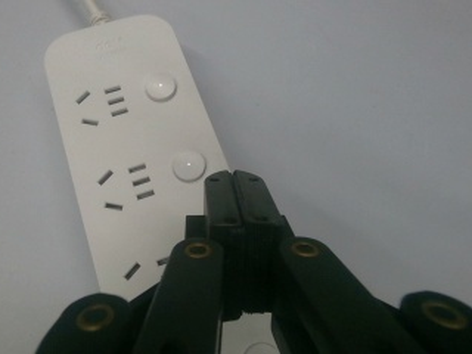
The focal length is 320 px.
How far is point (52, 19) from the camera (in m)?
0.198
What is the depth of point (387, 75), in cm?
19.5
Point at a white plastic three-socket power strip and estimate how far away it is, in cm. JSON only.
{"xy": [142, 146], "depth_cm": 14.3}
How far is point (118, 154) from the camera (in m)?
0.141
